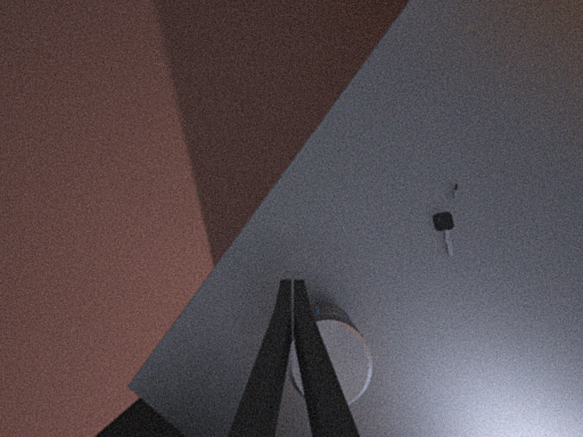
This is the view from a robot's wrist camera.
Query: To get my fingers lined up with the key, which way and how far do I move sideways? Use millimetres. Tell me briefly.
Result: Roughly 189 mm to the right.
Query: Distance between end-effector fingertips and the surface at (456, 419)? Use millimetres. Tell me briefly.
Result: approx 341 mm
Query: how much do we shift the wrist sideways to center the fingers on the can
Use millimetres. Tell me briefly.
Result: Roughly 42 mm to the right for the can.
